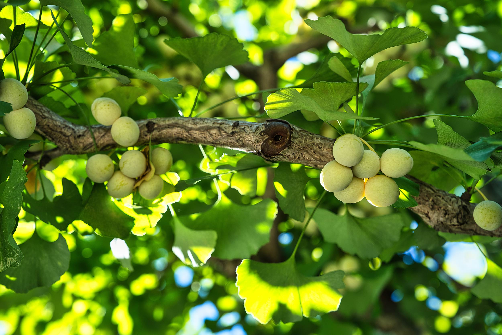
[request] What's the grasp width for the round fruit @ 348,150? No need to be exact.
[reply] 22 mm
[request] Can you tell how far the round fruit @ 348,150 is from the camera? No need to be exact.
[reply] 304 mm
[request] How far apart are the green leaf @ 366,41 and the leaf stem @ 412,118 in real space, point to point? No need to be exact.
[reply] 63 mm
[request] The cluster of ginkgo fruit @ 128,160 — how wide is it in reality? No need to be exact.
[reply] 67 mm
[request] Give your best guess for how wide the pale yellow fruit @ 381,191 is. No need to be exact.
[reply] 25 mm
